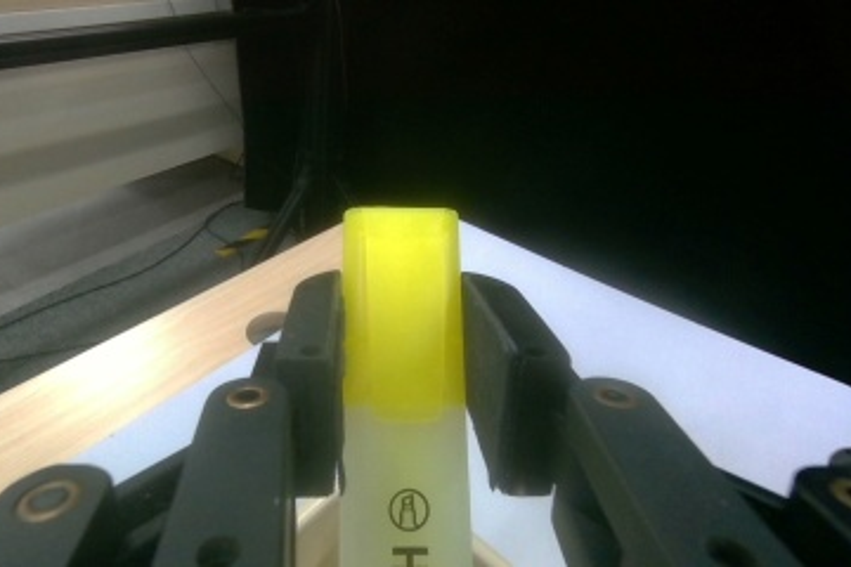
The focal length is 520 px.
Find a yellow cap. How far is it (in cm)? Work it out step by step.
Pixel: (403, 242)
Endpoints: (403, 209), (403, 419)
Apparent span = 419 − 209 = 210 px
True span ≈ 3.6 cm
Depth = focal length × true span / apparent span = 520 × 3.6 / 210 = 8.9 cm
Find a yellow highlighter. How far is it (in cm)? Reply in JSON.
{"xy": [405, 502], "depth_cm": 8.2}
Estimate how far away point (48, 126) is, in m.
1.280
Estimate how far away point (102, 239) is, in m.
1.716
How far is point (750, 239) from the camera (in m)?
0.756
